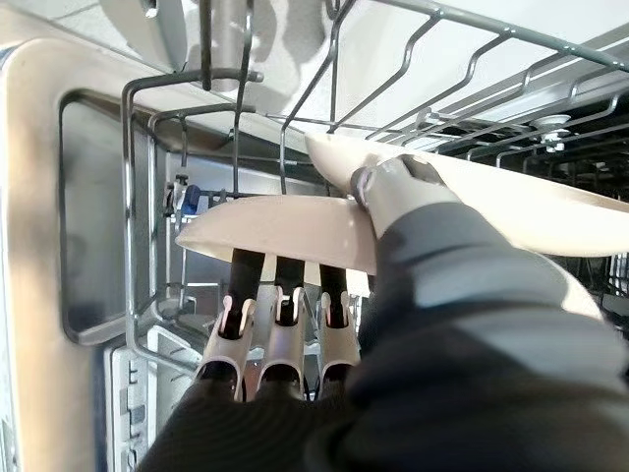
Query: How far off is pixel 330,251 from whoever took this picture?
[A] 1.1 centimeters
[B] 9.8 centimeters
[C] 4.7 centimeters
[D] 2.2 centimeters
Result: B
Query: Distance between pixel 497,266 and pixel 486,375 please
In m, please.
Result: 0.018 meters
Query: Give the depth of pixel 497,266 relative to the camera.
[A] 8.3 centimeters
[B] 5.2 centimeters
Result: B
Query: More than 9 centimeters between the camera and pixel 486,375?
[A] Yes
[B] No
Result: B
